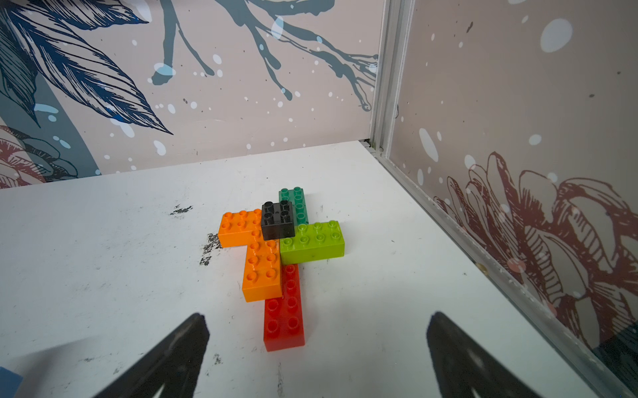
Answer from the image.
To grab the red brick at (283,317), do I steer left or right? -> Measured against the claw, the red brick at (283,317) lies left.
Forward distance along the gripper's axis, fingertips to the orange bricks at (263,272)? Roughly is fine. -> Looking down the gripper's axis, the fingertips are behind the orange bricks at (263,272) by 0.09 meters.
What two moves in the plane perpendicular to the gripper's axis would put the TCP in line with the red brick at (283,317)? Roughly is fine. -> To center the red brick at (283,317) on the tool axis, the gripper moves 0.03 meters left and 0.08 meters down.
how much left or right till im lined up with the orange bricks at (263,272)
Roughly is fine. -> Centering the tool tip on the orange bricks at (263,272) calls for a sideways translation of 0.05 meters left.
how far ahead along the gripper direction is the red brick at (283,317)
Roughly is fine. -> The fingertips would draw level with the red brick at (283,317) after a forward move of 0.06 meters.
